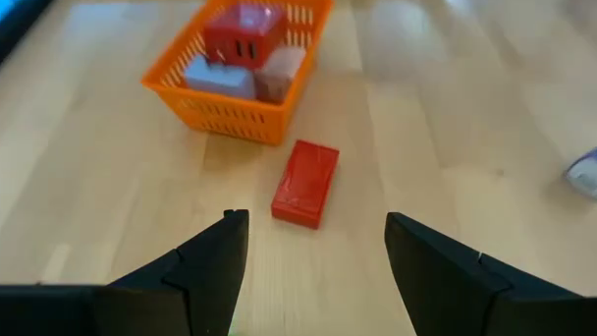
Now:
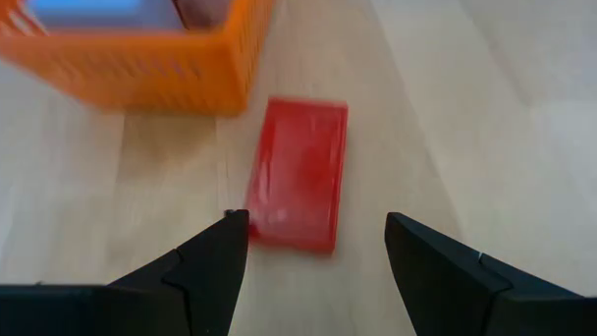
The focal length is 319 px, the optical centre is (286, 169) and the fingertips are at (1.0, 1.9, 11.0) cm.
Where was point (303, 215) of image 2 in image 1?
[305, 204]
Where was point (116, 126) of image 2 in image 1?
[203, 140]
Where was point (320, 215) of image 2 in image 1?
[314, 206]
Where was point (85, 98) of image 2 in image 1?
[190, 122]
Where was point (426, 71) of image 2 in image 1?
[390, 137]
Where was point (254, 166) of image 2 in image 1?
[283, 175]
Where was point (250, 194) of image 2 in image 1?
[279, 188]
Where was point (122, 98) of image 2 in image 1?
[211, 126]
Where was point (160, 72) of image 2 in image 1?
[239, 117]
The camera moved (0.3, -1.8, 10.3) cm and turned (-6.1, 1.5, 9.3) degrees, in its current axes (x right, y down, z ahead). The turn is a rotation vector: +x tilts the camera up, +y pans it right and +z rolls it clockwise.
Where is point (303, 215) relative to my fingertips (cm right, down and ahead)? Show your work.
Same point in image 1: (305, 204)
Lens distortion: small
Corrected for the turn = (305, 204) rotated by (6.1, -1.5, -9.3) degrees = (299, 167)
Parallax in y = 167 - 215 = -48 px
Pixels from centre = 167 - 169 = -2 px
Depth = (focal length * move down - pixels from centre * move ahead) / parallax = (319 * (-1.8) - (-2) * 10.3) / (-48) = (-574.2 - (-20.6)) / (-48) = -553.6 / (-48) = 11.5 cm
Right of the camera = (x - centre x) * depth / focal length = (303 - 286) * 11.5 / 319 = 0.6 cm
Down from the camera = (y - centre y) * depth / focal length = (215 - 169) * 11.5 / 319 = 1.7 cm
From the fingertips = (right, down, depth) - fingertips = (0.6, 1.7, 11.5) - (1.0, 1.9, 11.0) = (-0.4, -0.2, 0.5) cm
Between the fingers? maybe
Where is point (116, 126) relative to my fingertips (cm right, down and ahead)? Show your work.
Same point in image 1: (203, 140)
Lens distortion: small
Corrected for the turn = (203, 140) rotated by (6.1, -1.5, -9.3) degrees = (186, 120)
Parallax in x = 186 - 116 = 70 px
Pixels from centre = 186 - 286 = -100 px
Depth = (focal length * move right - pixels from centre * move ahead) / parallax = (319 * 0.3 - (-100) * 10.3) / 70 = (95.7 - (-1030)) / 70 = 1125.7 / 70 = 16.1 cm
Right of the camera = (x - centre x) * depth / focal length = (116 - 286) * 16.1 / 319 = -8.6 cm
Down from the camera = (y - centre y) * depth / focal length = (126 - 169) * 16.1 / 319 = -2.2 cm
From the fingertips = (right, down, depth) - fingertips = (-8.6, -2.2, 16.1) - (1.0, 1.9, 11.0) = (-9.6, -4.1, 5.1) cm
Between the fingers? no
